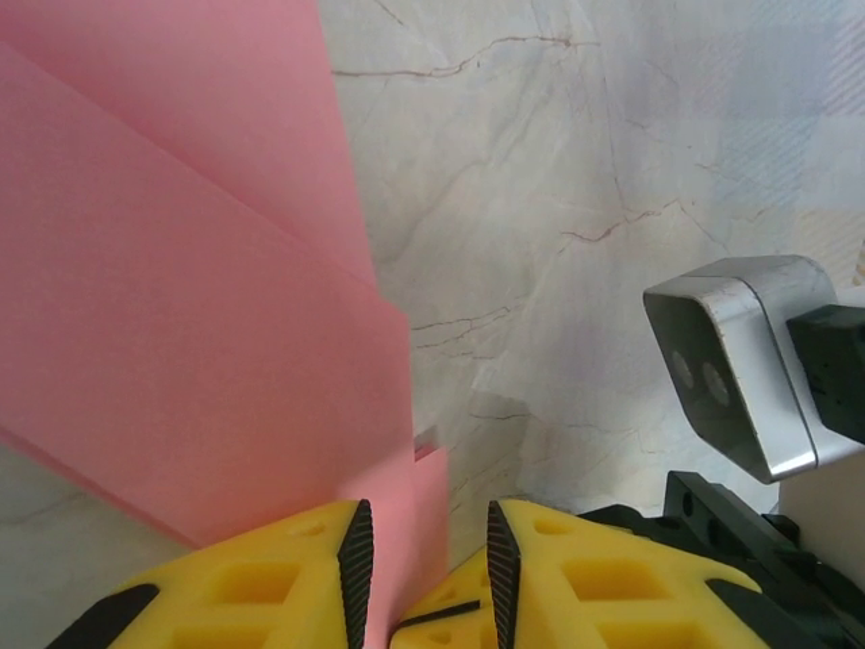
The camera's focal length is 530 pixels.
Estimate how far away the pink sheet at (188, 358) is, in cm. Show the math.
True size ≈ 4.6 cm
Opposite edges: (100, 492), (275, 227)
Size in the image = √((275 − 100)² + (492 − 227)²) = 318 px
Depth = focal length × true size ÷ size in the image = 530 × 4.6 ÷ 318 = 7.7 cm
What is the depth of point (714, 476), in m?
0.30
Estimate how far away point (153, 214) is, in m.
0.07
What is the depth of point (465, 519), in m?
0.14
